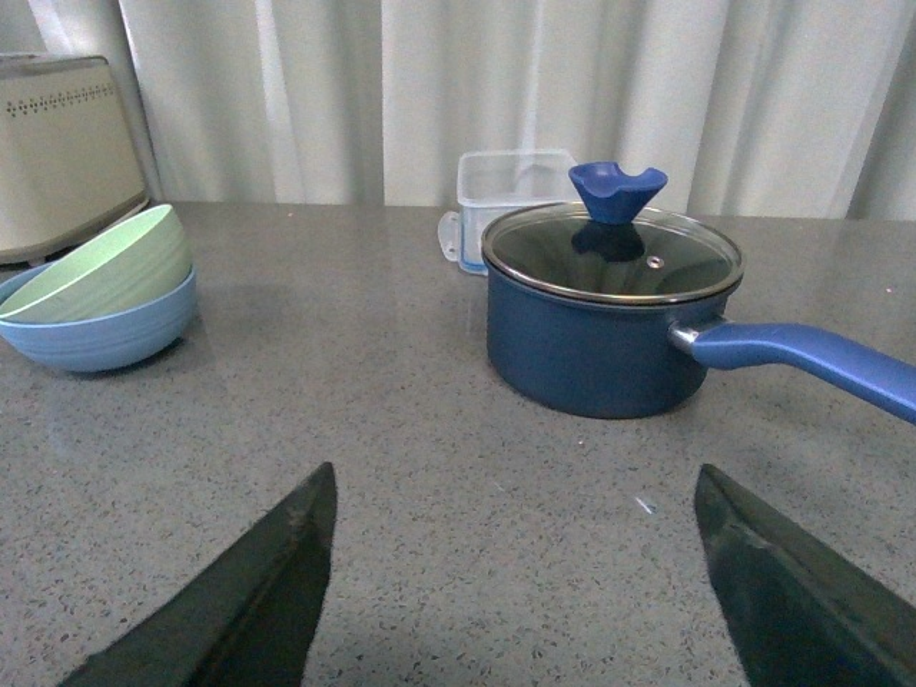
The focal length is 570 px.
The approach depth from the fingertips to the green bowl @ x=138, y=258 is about 0.271 metres.
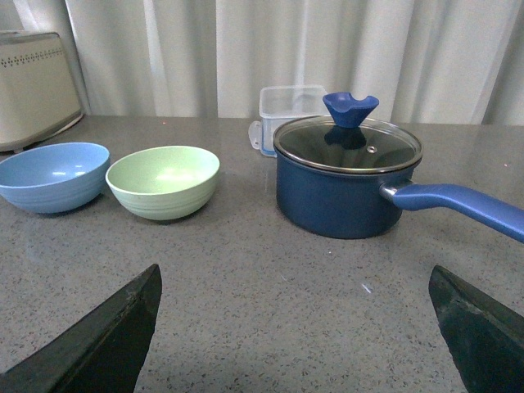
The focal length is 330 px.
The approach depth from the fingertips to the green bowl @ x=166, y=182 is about 0.322 metres.
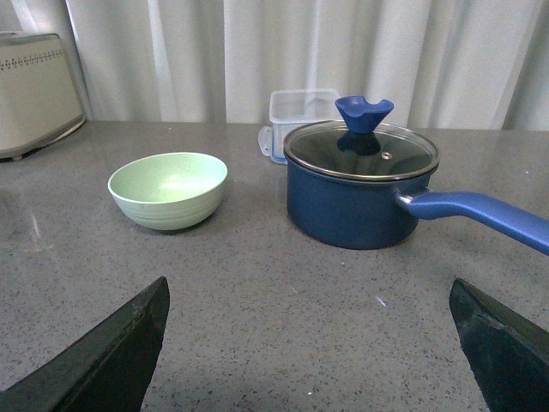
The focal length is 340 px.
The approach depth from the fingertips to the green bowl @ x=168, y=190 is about 0.322 metres.
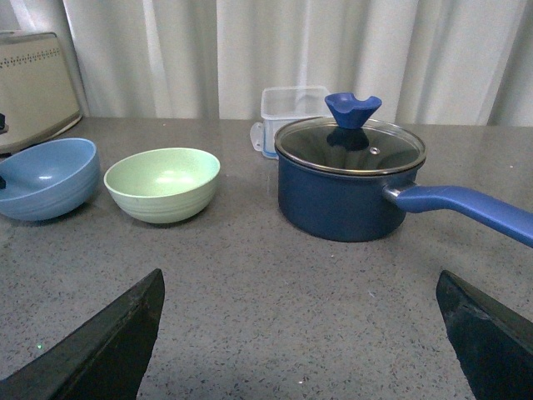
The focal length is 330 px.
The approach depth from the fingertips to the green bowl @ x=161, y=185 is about 0.320 metres.
